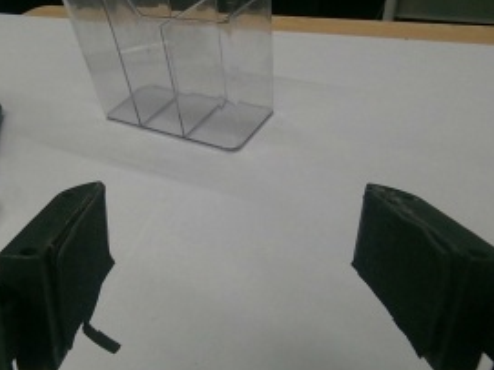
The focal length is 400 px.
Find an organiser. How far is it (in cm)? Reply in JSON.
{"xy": [174, 39], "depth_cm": 22.6}
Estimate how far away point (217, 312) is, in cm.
17.9
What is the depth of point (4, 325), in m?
0.068
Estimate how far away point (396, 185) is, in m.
0.220
